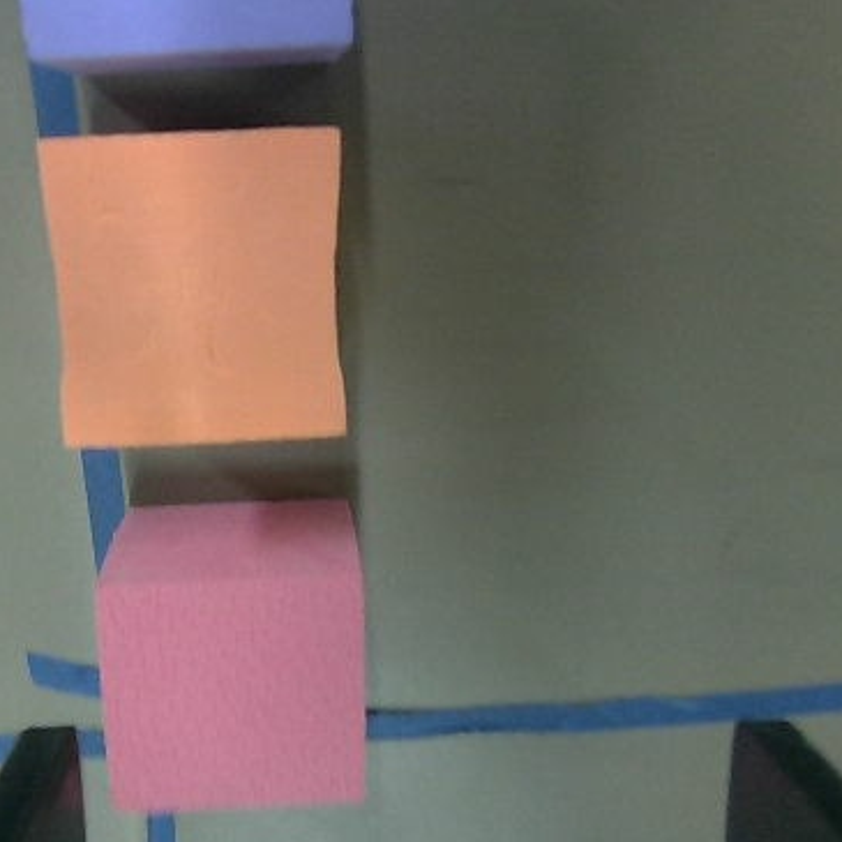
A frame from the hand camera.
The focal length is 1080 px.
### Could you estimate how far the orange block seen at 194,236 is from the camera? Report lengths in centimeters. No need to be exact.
21 cm.

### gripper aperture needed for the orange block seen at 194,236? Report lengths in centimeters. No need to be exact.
5 cm.

